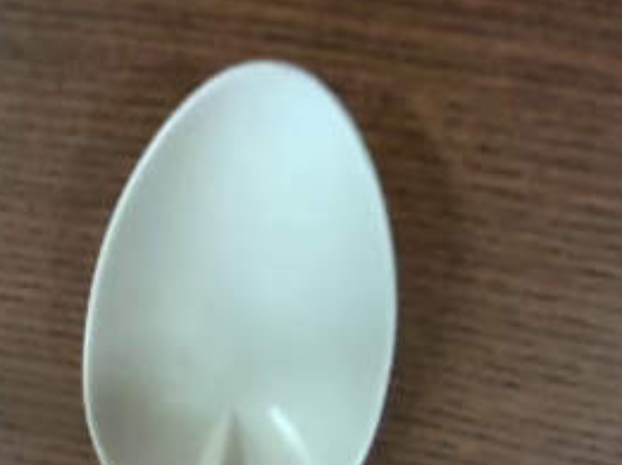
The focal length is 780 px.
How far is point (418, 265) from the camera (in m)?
0.10
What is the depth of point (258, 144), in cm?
8.4
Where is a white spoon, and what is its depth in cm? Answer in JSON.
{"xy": [239, 346], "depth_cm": 9.4}
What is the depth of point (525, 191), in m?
0.10
